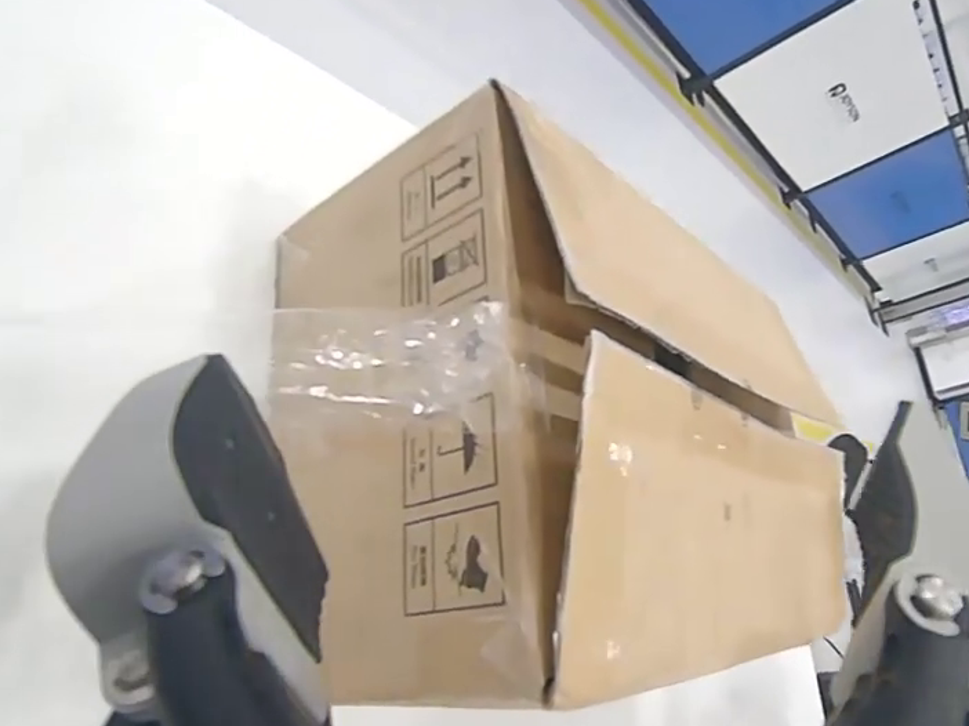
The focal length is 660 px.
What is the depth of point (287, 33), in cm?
129.6
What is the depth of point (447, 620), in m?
0.228
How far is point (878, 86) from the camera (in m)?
3.315
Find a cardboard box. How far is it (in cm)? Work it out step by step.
Position in the image: (530, 405)
Opposite edges: (481, 91), (613, 698)
Size in the image = sqrt((613 - 481)^2 + (698 - 91)^2) = 621 px
True size ≈ 23.8 cm
Depth = focal length * true size / size in the image = 660 * 23.8 / 621 = 25.3 cm
